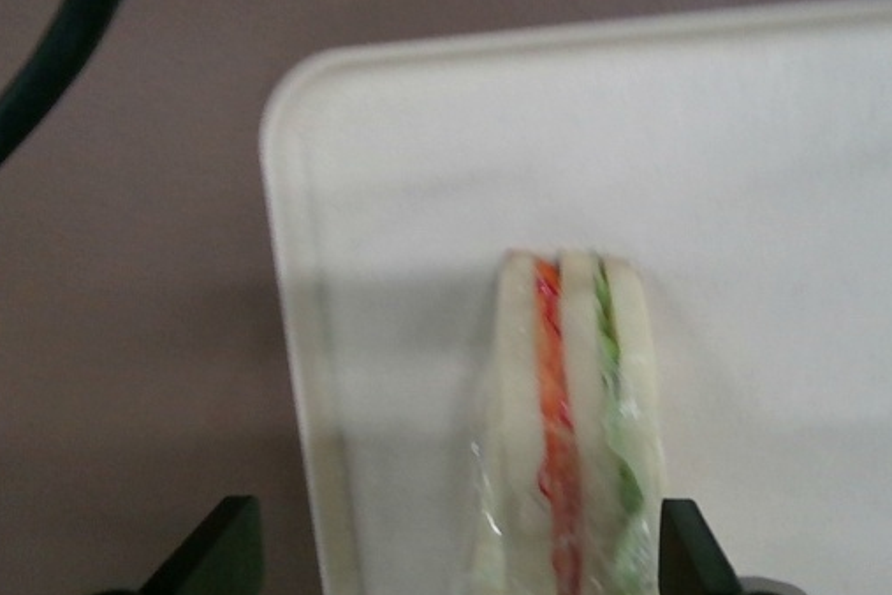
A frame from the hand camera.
(1) teleop check: sideways distance from claw to the cream tray @ x=827, y=192? Give it in inches. Round it. Digits only. Count left as positive.
Solution: -5
(2) the move, not forward, that aims the claw at the sandwich @ x=576, y=472? Give it in inches. Round it. Digits only. Positive means left and up.
Solution: -1, 0
(3) What distance along the pointing axis separates the jaws from the cream tray @ x=827, y=192? Give it in inches. Round it. Digits only.
Solution: 3
